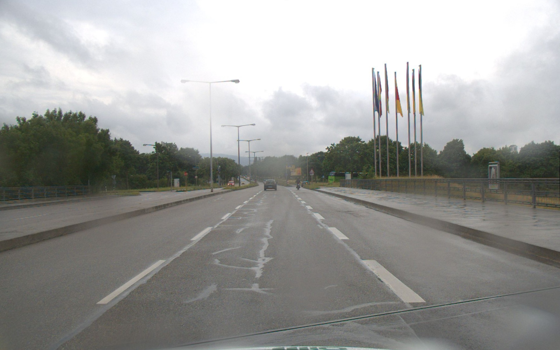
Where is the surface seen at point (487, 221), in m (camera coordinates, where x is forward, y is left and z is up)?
(12.71, -5.48, -1.28)

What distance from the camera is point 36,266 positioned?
306 inches

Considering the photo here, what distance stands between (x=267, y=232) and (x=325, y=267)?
15.7 ft

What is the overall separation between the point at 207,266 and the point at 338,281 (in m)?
2.26

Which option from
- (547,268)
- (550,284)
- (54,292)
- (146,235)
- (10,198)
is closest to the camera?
(54,292)

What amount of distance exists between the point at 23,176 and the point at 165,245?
139 feet

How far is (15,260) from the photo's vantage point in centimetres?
829

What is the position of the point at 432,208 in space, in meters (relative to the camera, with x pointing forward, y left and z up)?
(17.90, -5.63, -1.34)

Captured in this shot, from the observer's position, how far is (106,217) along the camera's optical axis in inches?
606

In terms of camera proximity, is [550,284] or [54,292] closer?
[54,292]

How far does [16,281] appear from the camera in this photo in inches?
256

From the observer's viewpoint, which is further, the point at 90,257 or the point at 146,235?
the point at 146,235

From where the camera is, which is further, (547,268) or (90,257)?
(90,257)

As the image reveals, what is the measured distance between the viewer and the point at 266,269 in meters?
7.57

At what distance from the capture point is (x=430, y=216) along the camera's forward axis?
1557 centimetres

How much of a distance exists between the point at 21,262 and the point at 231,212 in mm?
12375

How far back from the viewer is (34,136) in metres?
46.7

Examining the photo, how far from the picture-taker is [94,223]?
1431 cm

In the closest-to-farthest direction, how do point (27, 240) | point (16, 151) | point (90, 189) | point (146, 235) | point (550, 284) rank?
point (550, 284)
point (27, 240)
point (146, 235)
point (16, 151)
point (90, 189)

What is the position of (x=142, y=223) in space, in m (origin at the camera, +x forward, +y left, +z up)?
(15.05, 4.55, -1.56)

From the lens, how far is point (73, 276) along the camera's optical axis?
273 inches

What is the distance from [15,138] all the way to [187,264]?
4425cm

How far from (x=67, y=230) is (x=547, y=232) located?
11724 mm
